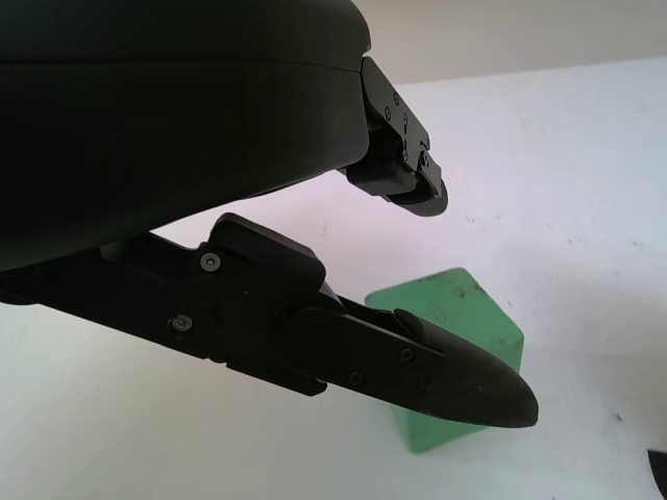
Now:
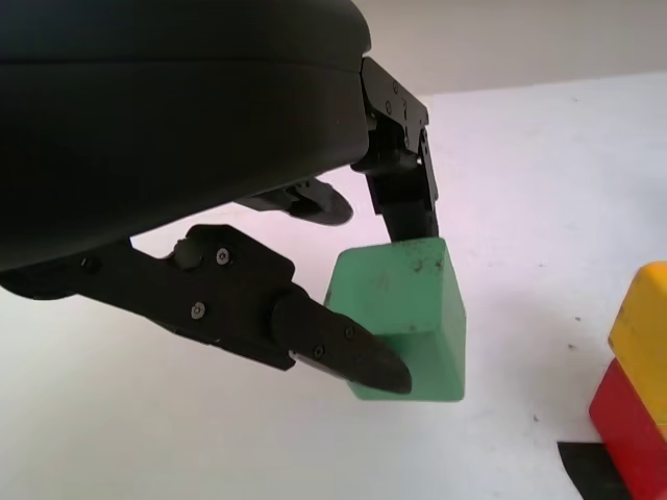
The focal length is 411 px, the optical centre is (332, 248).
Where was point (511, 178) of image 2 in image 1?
[577, 174]
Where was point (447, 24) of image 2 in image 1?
out of view
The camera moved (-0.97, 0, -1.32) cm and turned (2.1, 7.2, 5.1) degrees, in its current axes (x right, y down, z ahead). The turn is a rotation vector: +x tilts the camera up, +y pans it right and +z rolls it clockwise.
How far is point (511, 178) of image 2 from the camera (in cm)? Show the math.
In image 1: (577, 174)
Lens distortion: small
Without the rotation = (577, 174) rotated by (-2.1, -7.2, -5.1) degrees = (504, 176)
Parallax in x = 504 − 511 = -7 px, too small to triangulate
Depth ≈ 30.7 cm
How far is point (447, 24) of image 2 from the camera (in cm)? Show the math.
In image 1: out of view, so can't triangulate
Depth ≈ 40.7 cm
